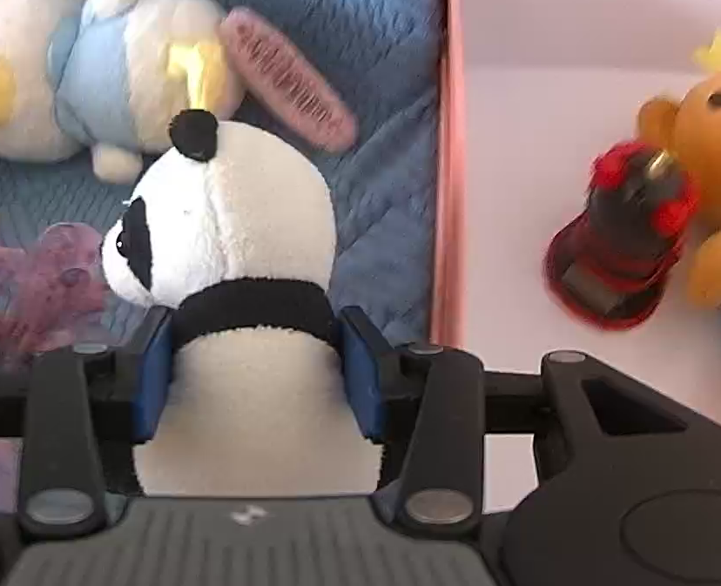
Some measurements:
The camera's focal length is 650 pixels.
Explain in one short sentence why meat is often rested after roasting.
Resting helps the meat keep its juices when it is cut.

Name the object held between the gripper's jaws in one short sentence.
It is a black and white plush panda.

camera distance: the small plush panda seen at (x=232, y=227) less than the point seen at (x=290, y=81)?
yes

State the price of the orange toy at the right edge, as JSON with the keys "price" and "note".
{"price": null, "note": "The price can't be told from the photo."}

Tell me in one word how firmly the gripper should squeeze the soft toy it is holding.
Gently

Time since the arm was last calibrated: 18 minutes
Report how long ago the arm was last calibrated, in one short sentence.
The arm was last calibrated 18 minutes ago.

